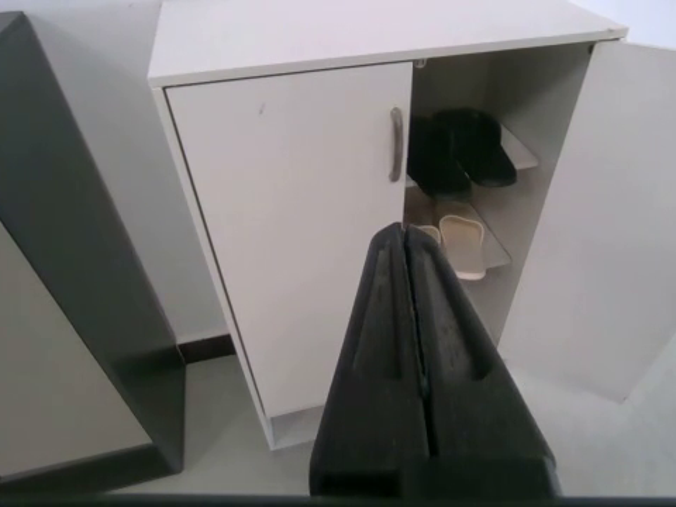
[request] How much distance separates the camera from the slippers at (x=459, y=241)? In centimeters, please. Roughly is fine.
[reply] 89 centimetres
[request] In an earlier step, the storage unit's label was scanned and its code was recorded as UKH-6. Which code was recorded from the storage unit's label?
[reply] The code UKH-6
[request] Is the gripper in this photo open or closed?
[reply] The gripper is closed.
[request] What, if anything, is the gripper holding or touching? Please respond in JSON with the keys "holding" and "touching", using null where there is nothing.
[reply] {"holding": null, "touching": null}
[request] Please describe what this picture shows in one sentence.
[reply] The picture shows a black gripper in front of a white cabinet whose right door stands open, revealing dark and beige footwear on its shelves.
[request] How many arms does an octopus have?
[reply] An octopus has eight arms.
